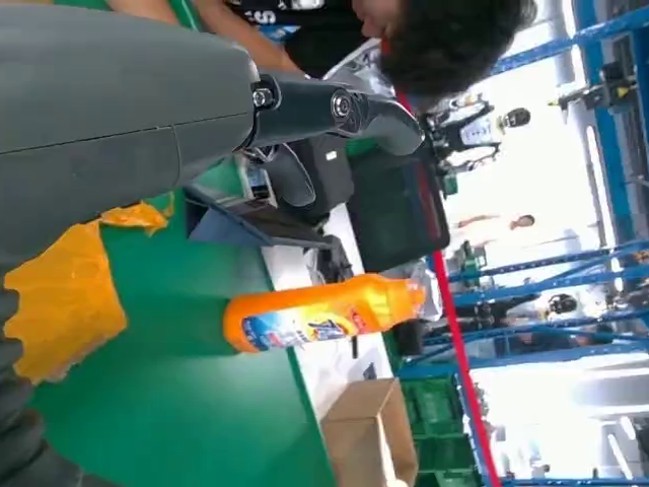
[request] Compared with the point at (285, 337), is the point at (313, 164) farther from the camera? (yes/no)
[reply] Yes
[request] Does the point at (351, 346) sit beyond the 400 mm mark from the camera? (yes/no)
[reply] Yes
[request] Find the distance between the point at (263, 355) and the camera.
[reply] 654 mm
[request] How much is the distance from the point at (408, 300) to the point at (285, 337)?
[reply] 169 mm
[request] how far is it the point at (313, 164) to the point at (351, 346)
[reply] 431 mm
